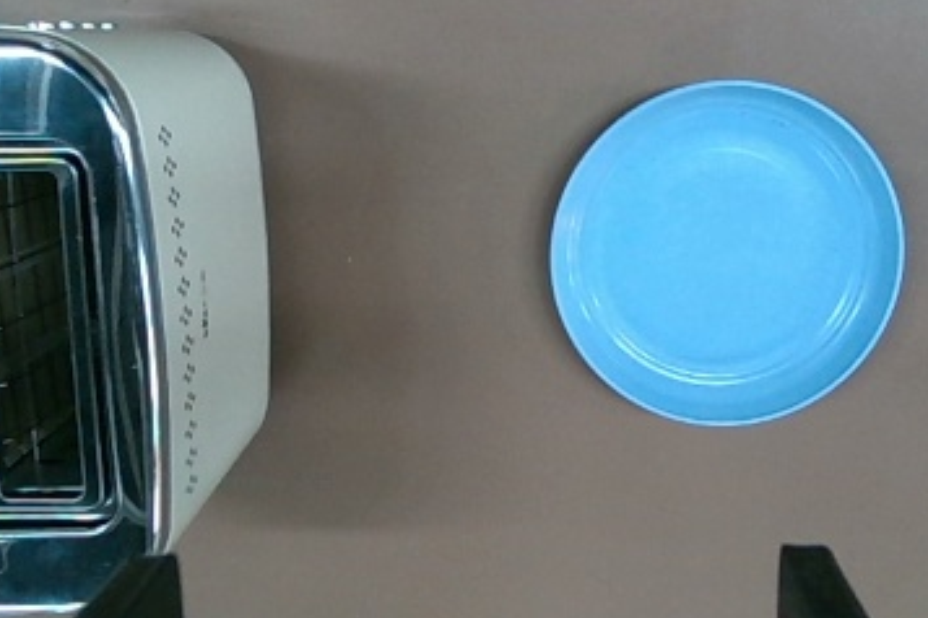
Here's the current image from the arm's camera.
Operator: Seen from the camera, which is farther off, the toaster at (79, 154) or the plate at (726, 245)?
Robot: The plate, it's more distant.
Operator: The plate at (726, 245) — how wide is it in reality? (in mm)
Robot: Close to 199 mm.
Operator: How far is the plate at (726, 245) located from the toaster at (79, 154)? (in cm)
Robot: Looks like 34.4 cm.
